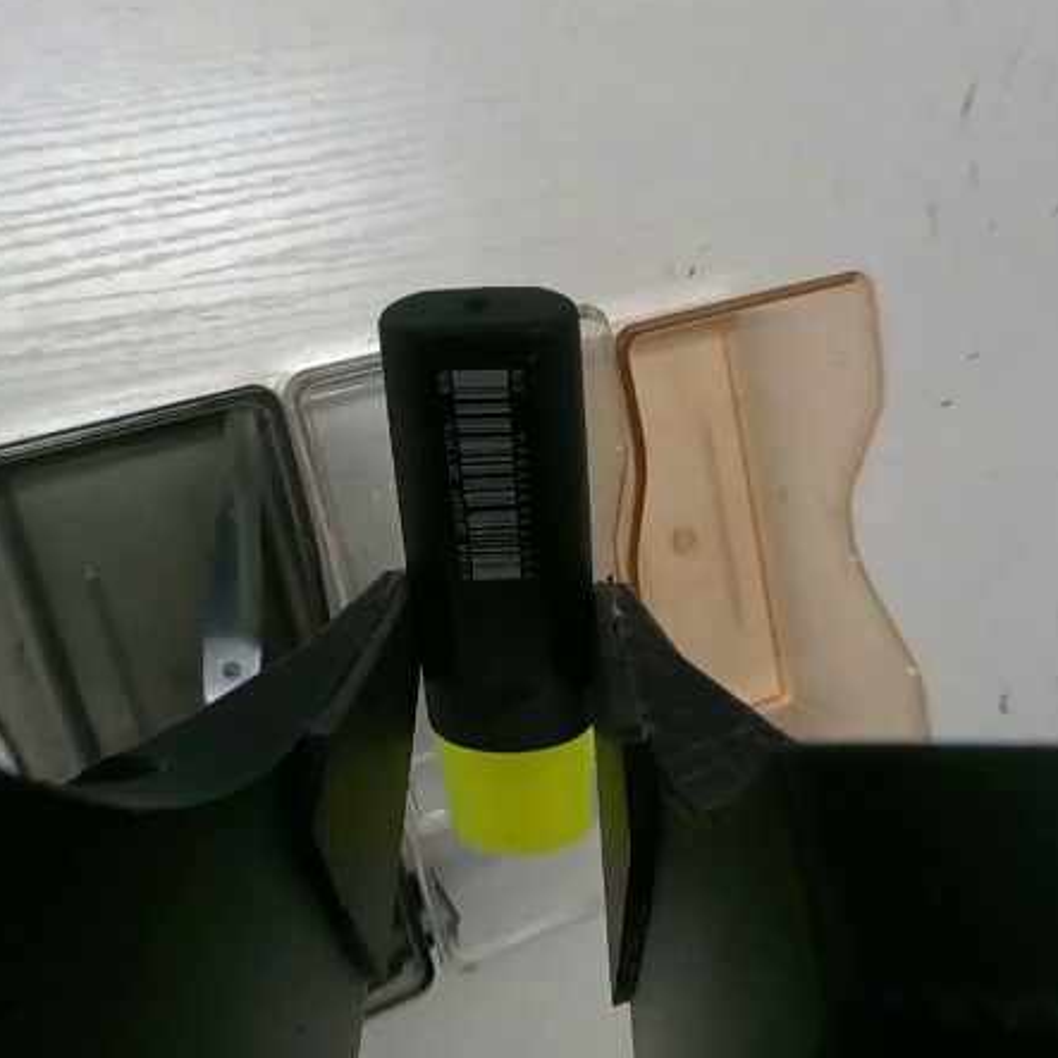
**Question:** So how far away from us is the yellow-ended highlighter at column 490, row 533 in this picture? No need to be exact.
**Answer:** 13 cm

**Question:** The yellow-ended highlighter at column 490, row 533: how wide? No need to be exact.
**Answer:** 3 cm

